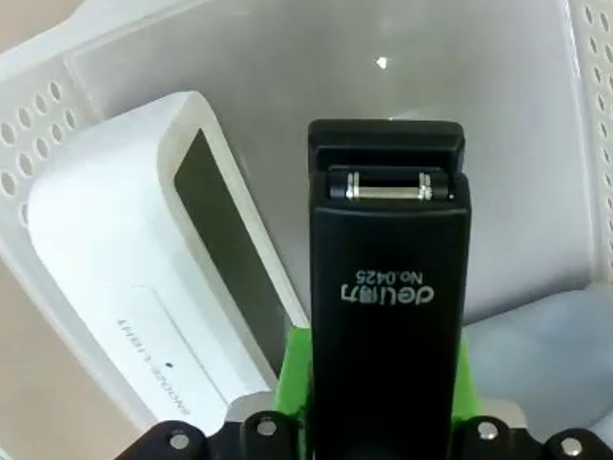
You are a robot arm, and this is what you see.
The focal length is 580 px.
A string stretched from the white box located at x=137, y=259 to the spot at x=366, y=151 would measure 3.5 in.
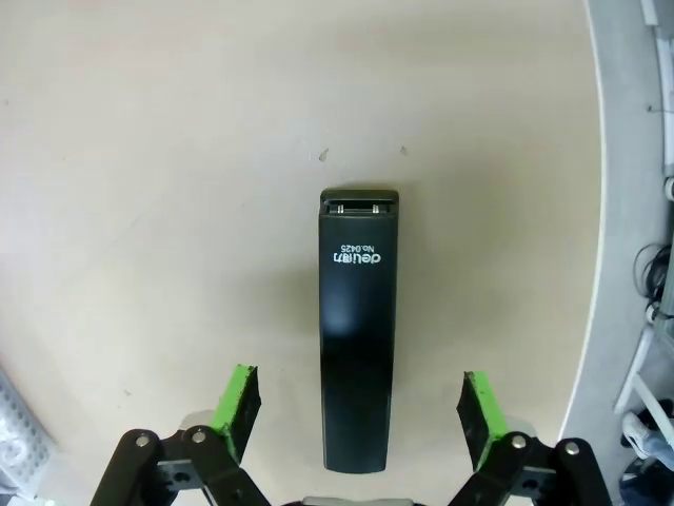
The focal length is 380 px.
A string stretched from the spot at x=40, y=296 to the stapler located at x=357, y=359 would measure 9.4 in.
